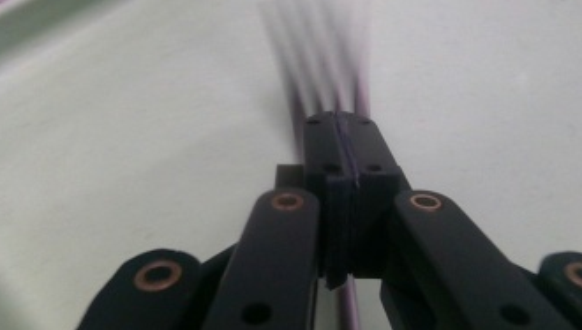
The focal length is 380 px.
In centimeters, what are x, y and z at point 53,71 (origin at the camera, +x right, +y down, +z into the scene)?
(-6.8, -2.7, 11.3)

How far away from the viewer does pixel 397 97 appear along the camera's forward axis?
0.411 ft

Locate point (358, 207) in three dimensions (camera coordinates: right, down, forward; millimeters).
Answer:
(15, 9, 84)

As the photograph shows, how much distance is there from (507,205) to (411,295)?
69mm

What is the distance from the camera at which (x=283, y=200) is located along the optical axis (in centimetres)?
8.1

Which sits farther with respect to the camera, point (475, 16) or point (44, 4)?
point (475, 16)

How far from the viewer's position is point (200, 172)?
4.46 inches

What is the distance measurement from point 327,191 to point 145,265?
0.126 ft

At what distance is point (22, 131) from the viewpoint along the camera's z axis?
0.11 meters

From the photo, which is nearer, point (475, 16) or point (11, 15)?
point (11, 15)

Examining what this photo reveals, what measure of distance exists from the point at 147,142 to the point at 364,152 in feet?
0.21

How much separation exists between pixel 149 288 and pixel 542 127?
5.31 inches

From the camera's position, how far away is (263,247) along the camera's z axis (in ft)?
0.22

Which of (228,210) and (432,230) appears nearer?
(432,230)

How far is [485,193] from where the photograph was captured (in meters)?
0.12

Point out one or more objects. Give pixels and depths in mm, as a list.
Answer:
- fork (323, 50): 125 mm
- tray floor (508, 83): 132 mm

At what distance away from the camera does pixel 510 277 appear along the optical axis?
0.190ft

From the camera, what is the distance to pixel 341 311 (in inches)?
4.05
